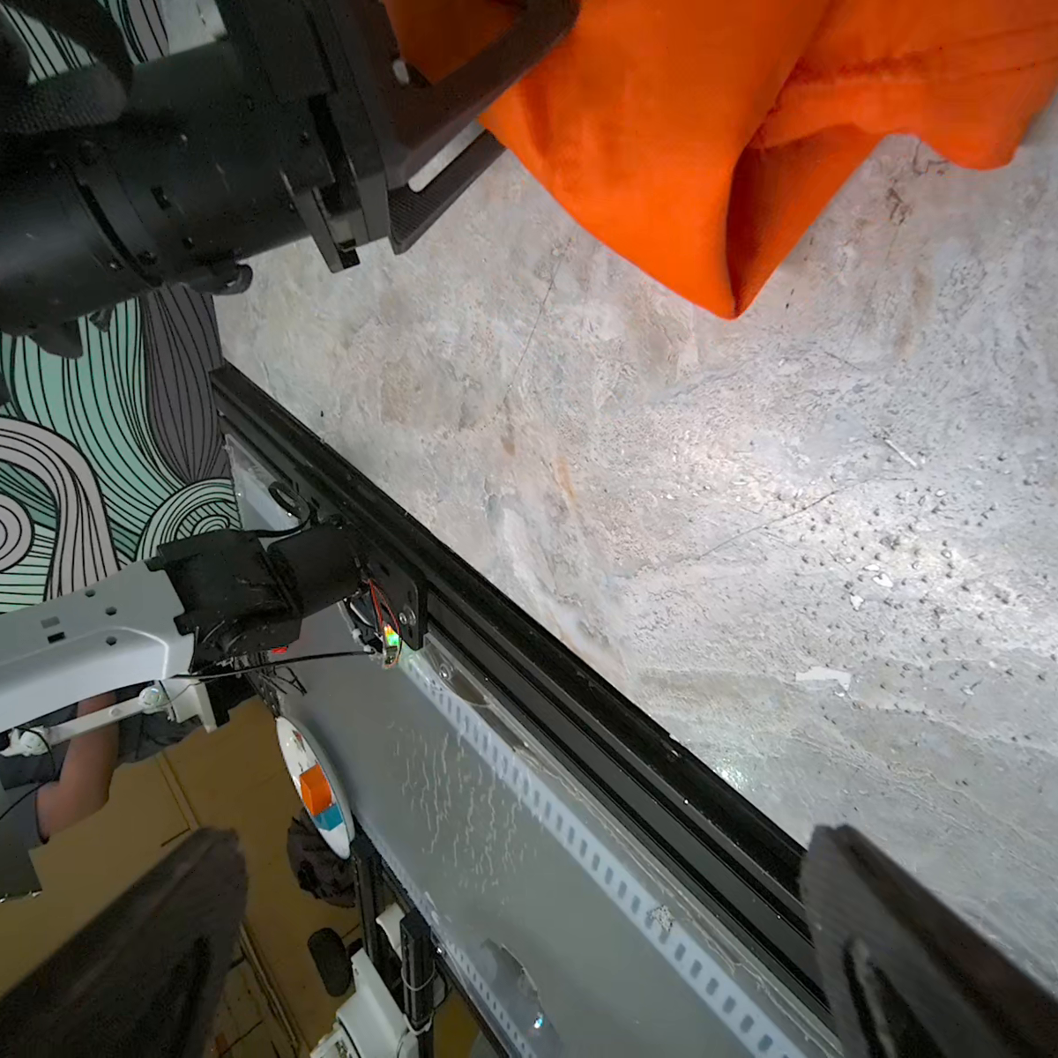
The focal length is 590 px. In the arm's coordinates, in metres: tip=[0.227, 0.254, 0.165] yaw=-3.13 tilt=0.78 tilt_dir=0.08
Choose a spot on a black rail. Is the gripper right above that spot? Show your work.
Black rail: at (569, 678)
Spot straight below the gripper: (866, 502)
Gap right in the image ≈ -0.122 m
Gap up in the image ≈ -0.157 m
Image right, in the arm's axes = (cos(yaw), sin(yaw)) = (cos(-3.13), sin(-3.13)) = (-1.000, -0.012)
Image up, in the arm's axes = (-sin(yaw), cos(yaw)) = (0.012, -1.000)
Move = gap right × image right + gap up × image up = -0.122 × (-1.000, -0.012) + (-0.157) × (0.012, -1.000) = (0.120, 0.158) m
Goal = tip + move = (0.227, 0.254) + (0.120, 0.158) = (0.347, 0.412) m
Distance to move = √(0.120² + 0.158²) = 0.198 m
Lined up (within 0.02 m)? 0.198 ≥ 0.02, so no
